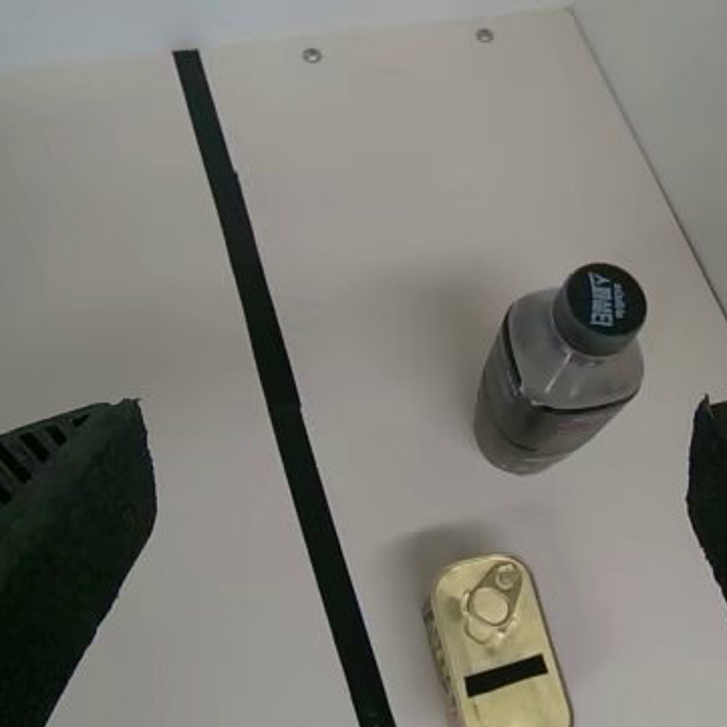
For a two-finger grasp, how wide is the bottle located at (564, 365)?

7.2 centimeters.

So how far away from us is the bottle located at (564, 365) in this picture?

37.0 centimeters.

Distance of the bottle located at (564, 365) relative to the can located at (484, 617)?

13.8 centimeters.

